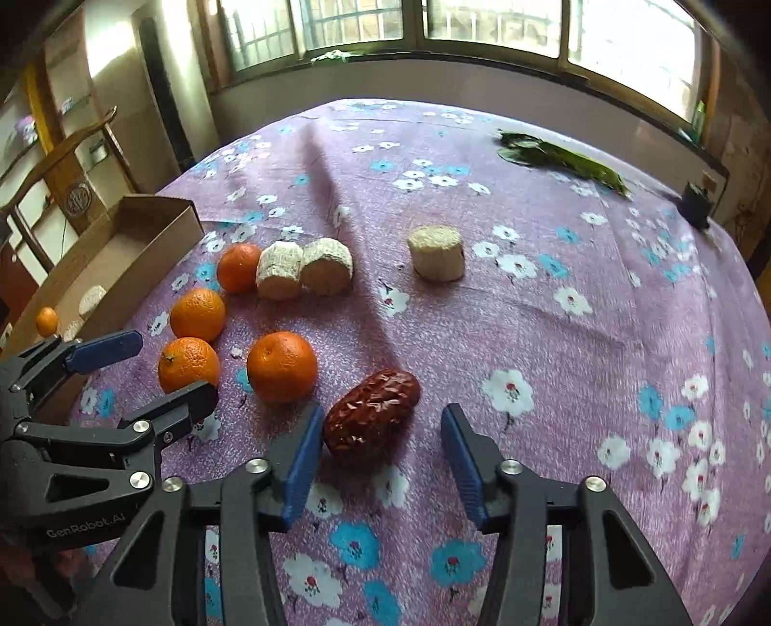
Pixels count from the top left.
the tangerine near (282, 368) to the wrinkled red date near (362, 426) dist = 43 mm
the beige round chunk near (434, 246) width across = 30 mm
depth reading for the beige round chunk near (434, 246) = 160 mm
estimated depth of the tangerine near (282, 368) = 120 mm
